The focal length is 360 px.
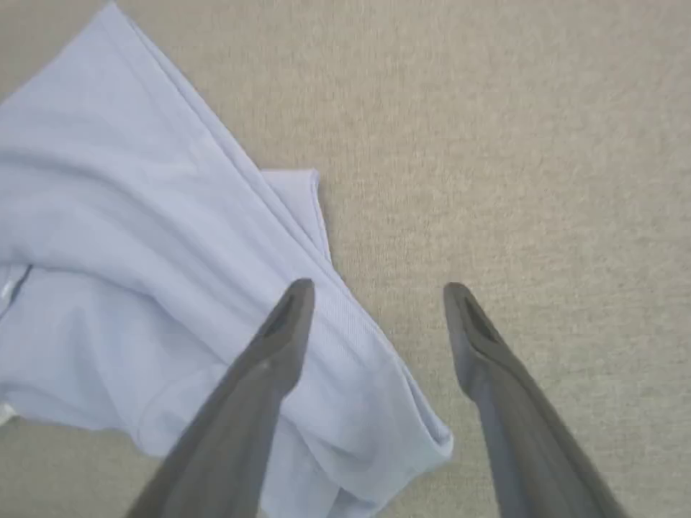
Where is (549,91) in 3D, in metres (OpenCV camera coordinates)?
(0.107, -0.088, 0.177)

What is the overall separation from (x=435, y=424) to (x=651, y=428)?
0.09 meters

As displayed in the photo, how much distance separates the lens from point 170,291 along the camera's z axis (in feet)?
0.62

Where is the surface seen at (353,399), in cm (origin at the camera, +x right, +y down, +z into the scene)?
(0.4, 6.3, 15.8)

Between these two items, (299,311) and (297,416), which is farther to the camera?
(297,416)

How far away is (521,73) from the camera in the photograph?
0.599 feet

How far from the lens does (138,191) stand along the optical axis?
0.21 metres

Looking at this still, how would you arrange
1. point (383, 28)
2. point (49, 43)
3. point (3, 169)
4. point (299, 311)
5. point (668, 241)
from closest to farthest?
1. point (299, 311)
2. point (668, 241)
3. point (383, 28)
4. point (3, 169)
5. point (49, 43)

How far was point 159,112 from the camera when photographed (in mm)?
231

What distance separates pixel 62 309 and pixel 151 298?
4.6 centimetres

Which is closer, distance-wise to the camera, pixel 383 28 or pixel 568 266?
pixel 568 266

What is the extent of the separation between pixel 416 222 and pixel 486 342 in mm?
101

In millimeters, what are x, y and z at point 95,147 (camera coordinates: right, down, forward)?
(-160, -72, 232)

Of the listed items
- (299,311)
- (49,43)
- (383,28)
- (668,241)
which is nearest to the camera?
(299,311)

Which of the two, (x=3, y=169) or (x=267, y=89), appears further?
(x=3, y=169)

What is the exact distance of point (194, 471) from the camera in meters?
0.06

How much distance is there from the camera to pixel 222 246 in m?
0.19

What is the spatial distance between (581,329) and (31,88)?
40.5cm

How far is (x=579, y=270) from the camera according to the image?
0.16 metres

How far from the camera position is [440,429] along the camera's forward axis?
0.15 meters

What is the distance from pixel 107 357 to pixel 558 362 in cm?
21.8

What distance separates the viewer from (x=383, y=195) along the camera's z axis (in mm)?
183
